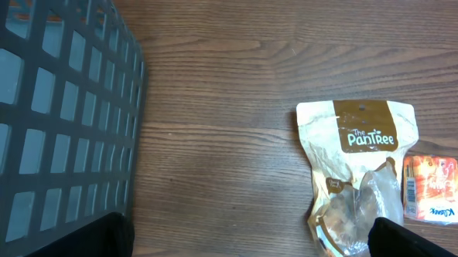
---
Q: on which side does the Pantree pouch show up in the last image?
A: right
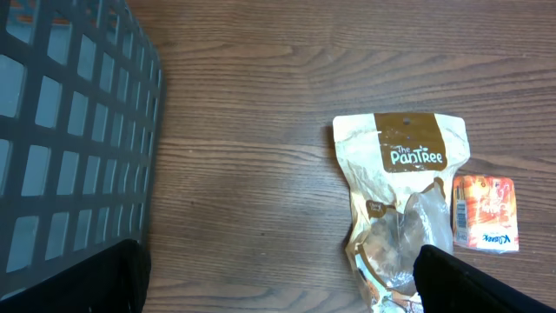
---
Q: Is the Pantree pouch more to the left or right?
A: right
